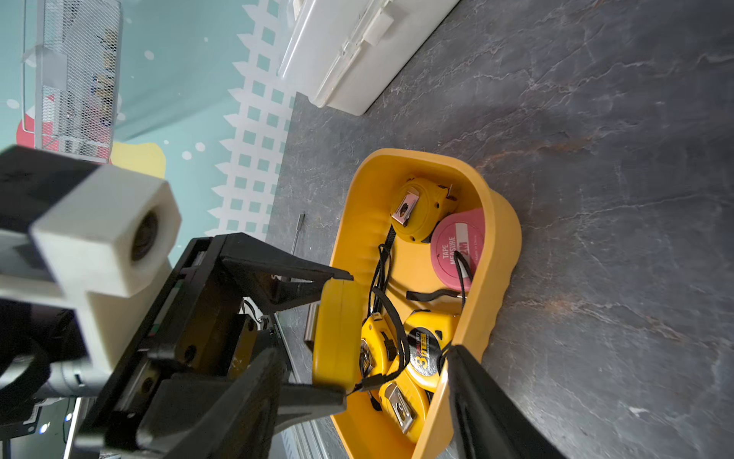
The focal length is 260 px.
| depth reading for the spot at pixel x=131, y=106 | 22.5in |
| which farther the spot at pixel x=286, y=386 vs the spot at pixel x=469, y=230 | the spot at pixel x=469, y=230 |
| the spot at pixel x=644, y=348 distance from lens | 5.3in |
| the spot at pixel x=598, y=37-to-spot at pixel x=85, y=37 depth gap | 10.2in |
